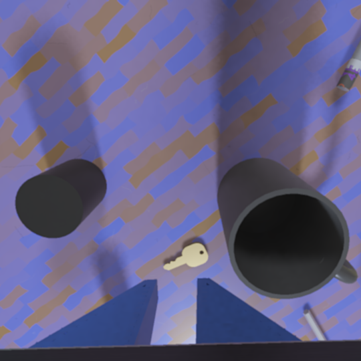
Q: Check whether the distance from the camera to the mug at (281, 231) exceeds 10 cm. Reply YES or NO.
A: YES
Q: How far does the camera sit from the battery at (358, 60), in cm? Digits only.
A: 22
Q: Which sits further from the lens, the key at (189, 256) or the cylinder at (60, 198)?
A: key
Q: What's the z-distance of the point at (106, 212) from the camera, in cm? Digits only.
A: 27
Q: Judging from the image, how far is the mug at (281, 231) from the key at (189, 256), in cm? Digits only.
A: 8
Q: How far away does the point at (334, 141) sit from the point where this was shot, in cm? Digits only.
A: 25
